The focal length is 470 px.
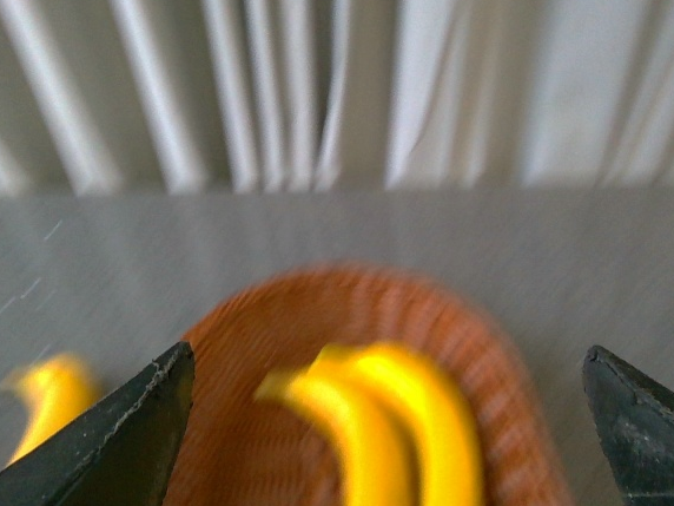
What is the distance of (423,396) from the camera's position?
0.29 meters

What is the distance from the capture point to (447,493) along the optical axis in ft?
0.78

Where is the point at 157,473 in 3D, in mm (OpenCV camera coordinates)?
(-32, 40, 85)

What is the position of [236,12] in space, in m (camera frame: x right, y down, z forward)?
(-0.116, -0.278, 0.541)

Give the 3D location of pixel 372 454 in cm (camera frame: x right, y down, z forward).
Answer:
(2.0, 11.1, 25.7)

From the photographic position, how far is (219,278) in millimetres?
483

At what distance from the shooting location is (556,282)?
0.44 metres

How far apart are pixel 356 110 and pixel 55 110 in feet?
1.30

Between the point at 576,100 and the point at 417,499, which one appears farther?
the point at 576,100

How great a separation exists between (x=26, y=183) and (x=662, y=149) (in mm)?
865

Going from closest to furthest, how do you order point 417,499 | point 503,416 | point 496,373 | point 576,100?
point 417,499
point 503,416
point 496,373
point 576,100

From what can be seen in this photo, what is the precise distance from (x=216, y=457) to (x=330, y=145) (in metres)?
0.42

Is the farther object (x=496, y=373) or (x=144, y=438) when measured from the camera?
(x=496, y=373)

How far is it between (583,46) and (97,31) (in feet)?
1.94

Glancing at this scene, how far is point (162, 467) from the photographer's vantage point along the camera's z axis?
8.6 centimetres

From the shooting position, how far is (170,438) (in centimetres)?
8.8

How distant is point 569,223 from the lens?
0.51 meters

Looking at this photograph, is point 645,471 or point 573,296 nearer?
point 645,471

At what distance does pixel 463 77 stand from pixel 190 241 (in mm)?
369

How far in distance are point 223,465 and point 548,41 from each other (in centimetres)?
54.6

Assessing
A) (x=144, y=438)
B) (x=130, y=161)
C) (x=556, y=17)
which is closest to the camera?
(x=144, y=438)

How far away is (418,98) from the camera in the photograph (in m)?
0.56

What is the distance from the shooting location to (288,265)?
492 millimetres
